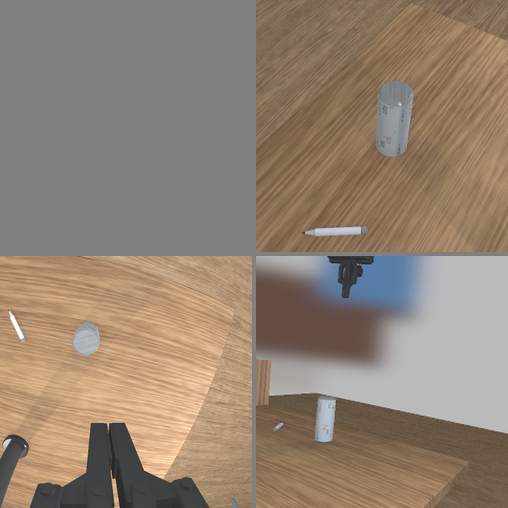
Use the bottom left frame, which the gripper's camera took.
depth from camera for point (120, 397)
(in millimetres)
571
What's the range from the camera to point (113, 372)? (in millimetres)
541
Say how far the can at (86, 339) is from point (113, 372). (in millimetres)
185
